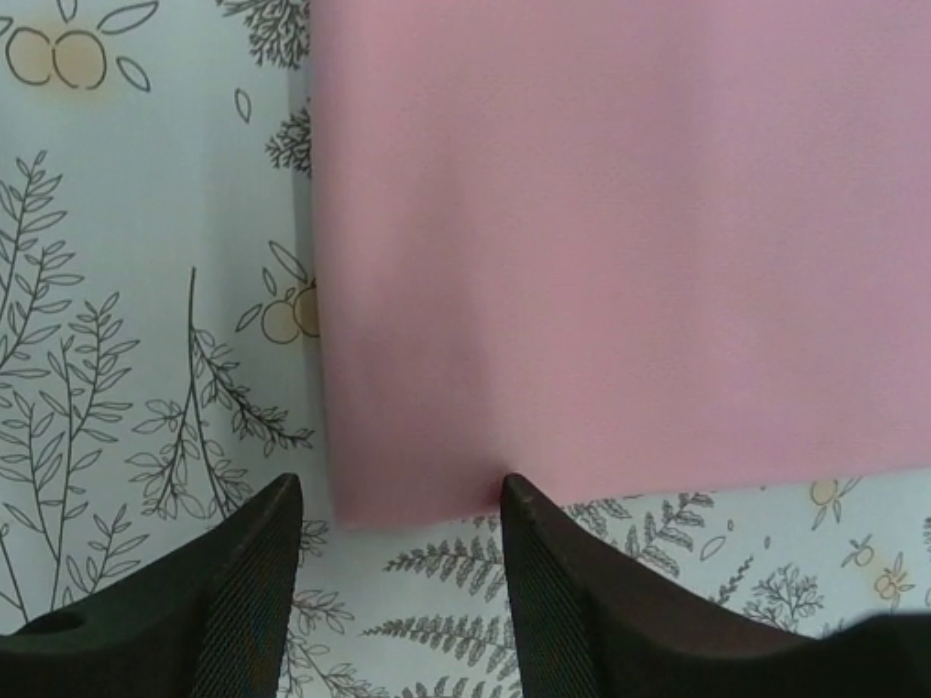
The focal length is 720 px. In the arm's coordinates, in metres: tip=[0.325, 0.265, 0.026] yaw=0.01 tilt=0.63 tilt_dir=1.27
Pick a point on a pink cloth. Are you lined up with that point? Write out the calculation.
Pink cloth: at (655, 204)
Going straight down, the gripper lands at: (391, 474)
Error right in the picture ≈ 0.057 m
Error up in the picture ≈ 0.057 m
Picture right, in the arm's axes = (cos(yaw), sin(yaw)) = (cos(0.01), sin(0.01)) = (1.000, 0.010)
Picture up, in the arm's axes = (-sin(yaw), cos(yaw)) = (-0.010, 1.000)
Move = error right × picture right + error up × picture up = 0.057 × (1.000, 0.010) + 0.057 × (-0.010, 1.000) = (0.056, 0.058) m
New position = tip + move = (0.325, 0.265) + (0.056, 0.058) = (0.381, 0.323) m
Distance to move = √(0.056² + 0.058²) = 0.081 m
Lined up (within 0.02 m)? 0.081 ≥ 0.02, so no
